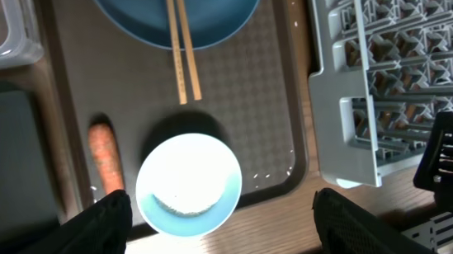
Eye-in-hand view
How distant is the brown tray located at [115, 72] from the gripper fingertips?

265 millimetres

Going 360 millimetres along the direction the fingers point: short of the bowl located at [191, 162] still? Return a boolean.

false

Teleop check — nudging the hand 76 millimetres forward, would it still be short of the smooth orange carrot? Return a boolean.

true

Where's the smooth orange carrot relative to the claw, left or right?

left

Could you tell me how far to the left or right the bowl located at [191, 162] is from the fingers?

36 millimetres to the left

